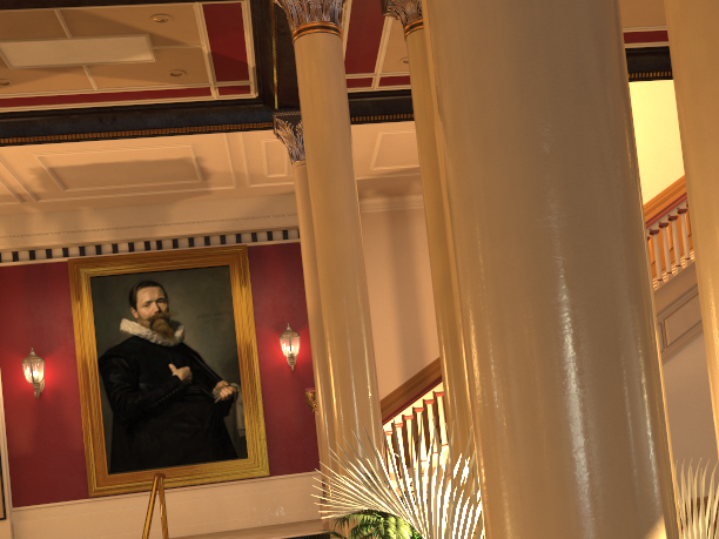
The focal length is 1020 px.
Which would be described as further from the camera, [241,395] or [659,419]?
[241,395]

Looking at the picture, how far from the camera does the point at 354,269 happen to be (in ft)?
24.4

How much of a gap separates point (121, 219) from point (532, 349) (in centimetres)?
1406

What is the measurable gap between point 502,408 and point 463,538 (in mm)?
570

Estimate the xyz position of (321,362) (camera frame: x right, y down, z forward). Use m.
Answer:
(-0.37, 0.95, 10.47)

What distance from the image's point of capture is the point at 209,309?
15422 mm

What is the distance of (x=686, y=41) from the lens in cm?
281

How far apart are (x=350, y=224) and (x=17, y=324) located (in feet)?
30.1

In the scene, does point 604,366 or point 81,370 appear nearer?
point 604,366

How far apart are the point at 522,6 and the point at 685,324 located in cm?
1112

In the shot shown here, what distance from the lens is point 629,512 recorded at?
1610 millimetres

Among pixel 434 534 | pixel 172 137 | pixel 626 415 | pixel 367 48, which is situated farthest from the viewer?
pixel 172 137

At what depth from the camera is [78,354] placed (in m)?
15.1

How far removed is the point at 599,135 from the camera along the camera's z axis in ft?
5.72

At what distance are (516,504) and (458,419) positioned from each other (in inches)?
223

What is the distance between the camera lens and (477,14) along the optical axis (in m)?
1.81

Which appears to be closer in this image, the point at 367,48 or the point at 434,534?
the point at 434,534

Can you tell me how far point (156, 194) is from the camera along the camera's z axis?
48.7 feet

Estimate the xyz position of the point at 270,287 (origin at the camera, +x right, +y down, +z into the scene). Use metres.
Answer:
(-1.30, 0.29, 15.57)

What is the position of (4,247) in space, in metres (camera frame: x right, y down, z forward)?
(-4.93, -0.26, 15.08)

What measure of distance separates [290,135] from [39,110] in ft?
8.37

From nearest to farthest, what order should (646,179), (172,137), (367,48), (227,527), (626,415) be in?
(626,415) → (367,48) → (172,137) → (227,527) → (646,179)

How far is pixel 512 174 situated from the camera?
1734 millimetres
